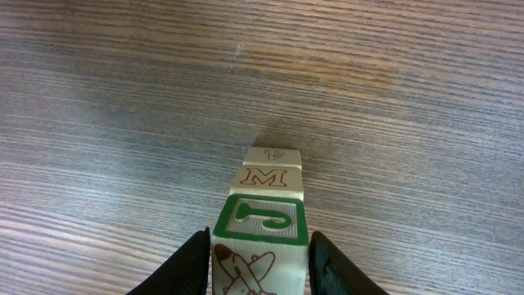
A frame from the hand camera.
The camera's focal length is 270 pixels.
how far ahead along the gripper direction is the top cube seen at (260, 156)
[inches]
approximately 2.3in

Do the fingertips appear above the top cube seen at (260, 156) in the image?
no

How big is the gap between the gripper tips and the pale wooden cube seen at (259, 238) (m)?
approximately 0.018m

